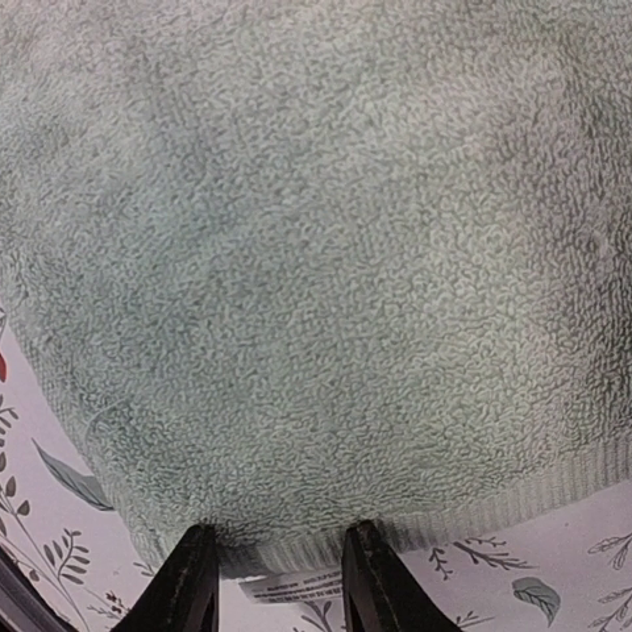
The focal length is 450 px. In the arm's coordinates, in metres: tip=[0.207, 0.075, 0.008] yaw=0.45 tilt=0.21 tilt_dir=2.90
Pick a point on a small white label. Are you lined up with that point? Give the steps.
Small white label: pixel (306, 586)
Spot straight below the gripper: (281, 538)
Gap right in the image ≈ 0.006 m
Gap up in the image ≈ -0.020 m
Image right, in the arm's axes = (cos(yaw), sin(yaw)) = (cos(0.45), sin(0.45)) = (0.900, 0.435)
Image up, in the arm's axes = (-sin(yaw), cos(yaw)) = (-0.435, 0.900)
Move = gap right × image right + gap up × image up = 0.006 × (0.900, 0.435) + (-0.020) × (-0.435, 0.900) = (0.014, -0.015) m
Goal = tip + move = (0.207, 0.075) + (0.014, -0.015) = (0.221, 0.060) m
Length of the move = √(0.014² + (-0.015)²) = 0.021 m
Lined up (within 0.02 m)? 0.021 ≥ 0.02, so no
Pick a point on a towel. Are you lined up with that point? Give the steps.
Towel: pixel (339, 262)
Spot straight below the gripper: (281, 538)
Gap right in the image ≈ 0.012 m
Gap up in the image ≈ 0.063 m
Image right, in the arm's axes = (cos(yaw), sin(yaw)) = (cos(0.45), sin(0.45)) = (0.900, 0.435)
Image up, in the arm's axes = (-sin(yaw), cos(yaw)) = (-0.435, 0.900)
Move = gap right × image right + gap up × image up = 0.012 × (0.900, 0.435) + 0.063 × (-0.435, 0.900) = (-0.017, 0.062) m
Goal = tip + move = (0.207, 0.075) + (-0.017, 0.062) = (0.190, 0.137) m
Length of the move = √((-0.017)² + 0.062²) = 0.064 m
Lined up (within 0.02 m)? 0.064 ≥ 0.02, so no
